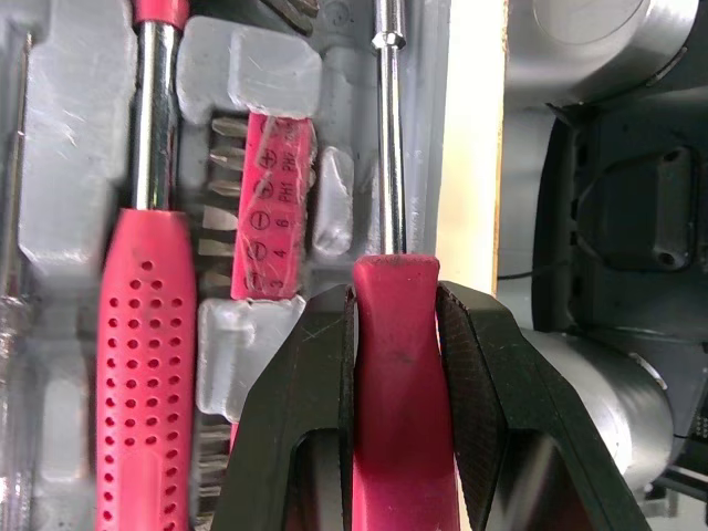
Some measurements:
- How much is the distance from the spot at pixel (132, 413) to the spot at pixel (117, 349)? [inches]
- 0.6 in.
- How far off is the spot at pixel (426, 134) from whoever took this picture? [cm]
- 12.2 cm.
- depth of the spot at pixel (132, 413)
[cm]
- 9.9 cm.
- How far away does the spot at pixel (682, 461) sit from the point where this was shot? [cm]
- 23.7 cm.
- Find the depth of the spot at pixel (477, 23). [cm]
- 14.8 cm.
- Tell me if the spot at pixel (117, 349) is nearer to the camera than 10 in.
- Yes.
